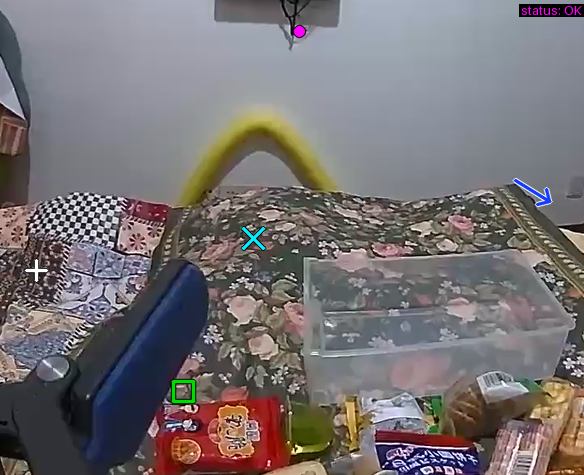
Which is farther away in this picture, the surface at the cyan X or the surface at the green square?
the surface at the cyan X
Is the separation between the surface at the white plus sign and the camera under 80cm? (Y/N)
N
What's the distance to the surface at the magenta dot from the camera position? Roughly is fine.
approximately 153cm
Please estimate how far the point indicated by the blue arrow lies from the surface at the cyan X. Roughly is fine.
approximately 156cm
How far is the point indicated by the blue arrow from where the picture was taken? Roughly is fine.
approximately 185cm
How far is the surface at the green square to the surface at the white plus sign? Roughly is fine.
approximately 69cm
